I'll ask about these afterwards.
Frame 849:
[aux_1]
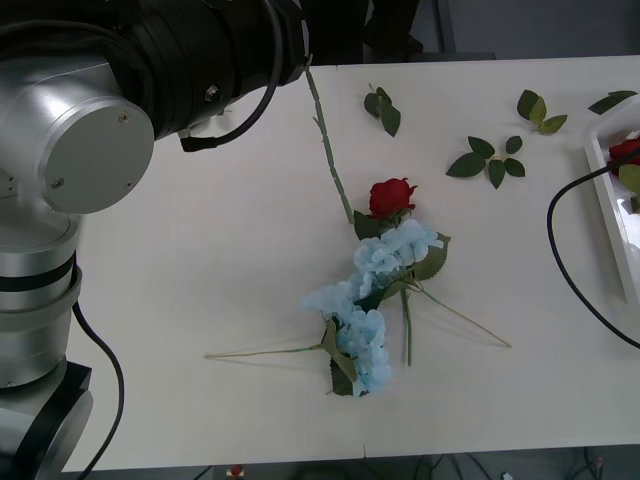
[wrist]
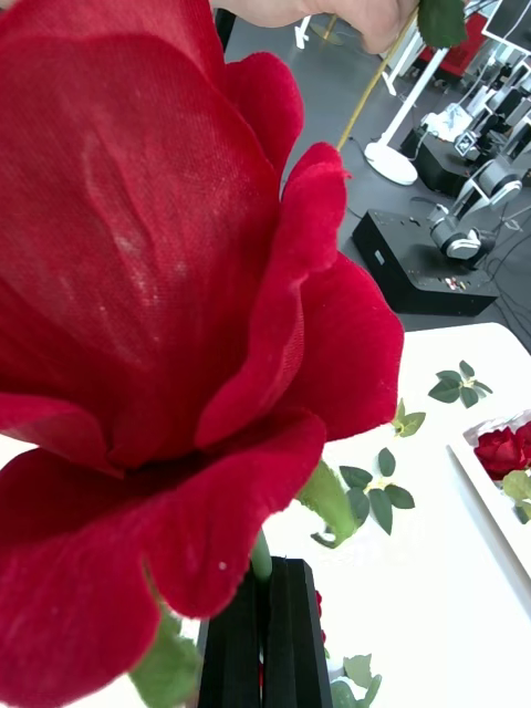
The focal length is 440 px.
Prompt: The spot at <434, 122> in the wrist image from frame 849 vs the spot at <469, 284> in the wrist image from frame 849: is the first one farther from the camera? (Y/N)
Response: Y

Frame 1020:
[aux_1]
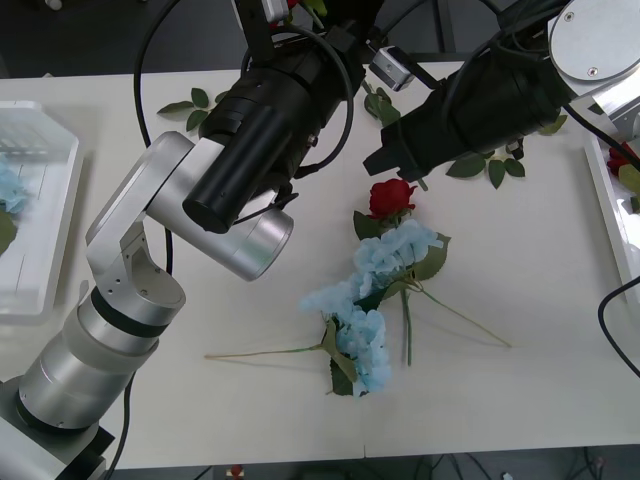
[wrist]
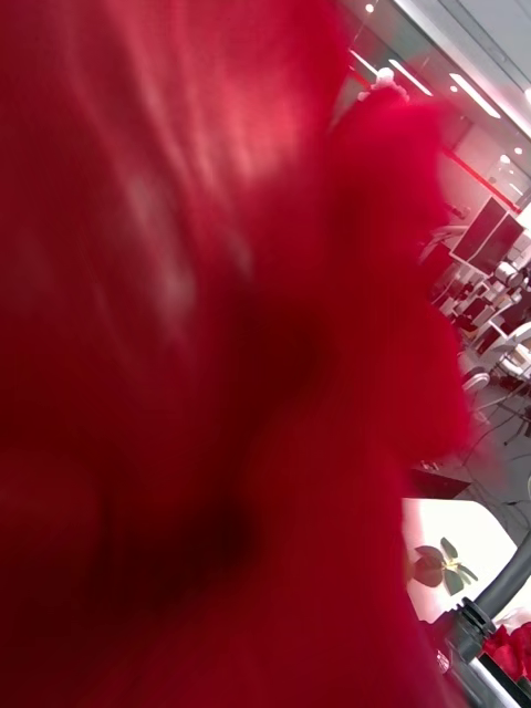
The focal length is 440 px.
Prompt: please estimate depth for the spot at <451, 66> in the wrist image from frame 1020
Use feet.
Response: approximately 13.5ft

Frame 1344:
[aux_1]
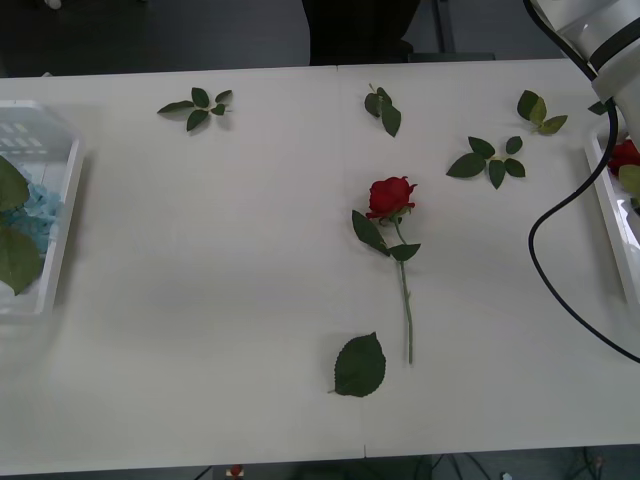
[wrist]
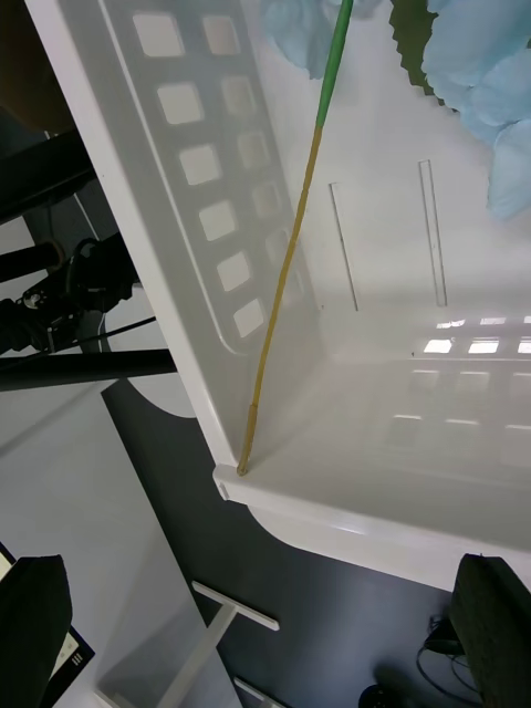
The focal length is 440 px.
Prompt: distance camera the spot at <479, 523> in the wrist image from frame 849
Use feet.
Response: approximately 2.0ft

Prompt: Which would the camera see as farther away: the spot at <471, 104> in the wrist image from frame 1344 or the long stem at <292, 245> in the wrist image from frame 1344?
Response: the long stem at <292, 245> in the wrist image from frame 1344

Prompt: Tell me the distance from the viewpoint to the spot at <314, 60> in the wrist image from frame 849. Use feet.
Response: approximately 13.6ft

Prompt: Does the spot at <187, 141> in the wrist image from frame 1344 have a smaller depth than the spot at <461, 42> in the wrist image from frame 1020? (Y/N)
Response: Y

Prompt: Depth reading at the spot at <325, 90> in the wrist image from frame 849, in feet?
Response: approximately 12.3ft

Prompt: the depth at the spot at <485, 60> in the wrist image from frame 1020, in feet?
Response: approximately 13.3ft

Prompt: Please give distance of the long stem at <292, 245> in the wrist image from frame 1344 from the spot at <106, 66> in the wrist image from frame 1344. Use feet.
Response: approximately 0.4ft

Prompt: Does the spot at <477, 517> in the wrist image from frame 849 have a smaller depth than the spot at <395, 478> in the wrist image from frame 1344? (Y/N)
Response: N

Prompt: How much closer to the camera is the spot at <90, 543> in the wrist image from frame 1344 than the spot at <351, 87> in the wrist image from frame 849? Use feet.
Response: 6.9ft

